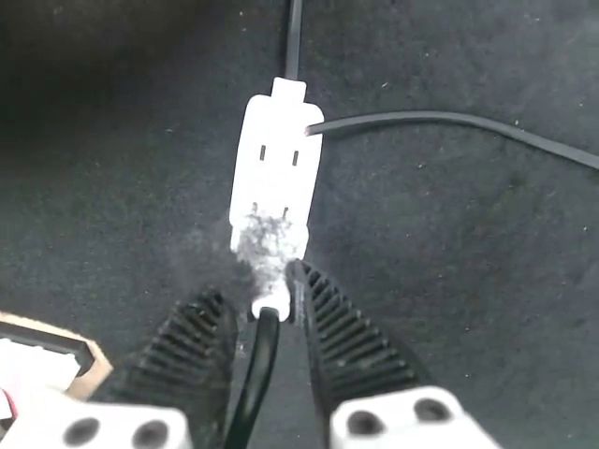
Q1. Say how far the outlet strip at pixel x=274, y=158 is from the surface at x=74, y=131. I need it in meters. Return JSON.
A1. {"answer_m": 0.082}

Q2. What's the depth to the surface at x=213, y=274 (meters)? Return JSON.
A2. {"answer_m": 0.194}

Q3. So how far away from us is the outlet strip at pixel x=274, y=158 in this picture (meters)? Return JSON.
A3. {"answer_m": 0.147}

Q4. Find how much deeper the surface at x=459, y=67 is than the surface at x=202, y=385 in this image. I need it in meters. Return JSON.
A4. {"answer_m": 0.069}

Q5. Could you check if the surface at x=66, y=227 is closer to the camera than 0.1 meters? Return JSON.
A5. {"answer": false}

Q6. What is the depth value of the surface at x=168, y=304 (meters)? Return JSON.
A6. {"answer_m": 0.201}

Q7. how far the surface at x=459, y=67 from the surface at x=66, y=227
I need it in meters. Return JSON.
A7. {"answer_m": 0.171}

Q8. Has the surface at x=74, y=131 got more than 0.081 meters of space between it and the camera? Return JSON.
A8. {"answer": true}

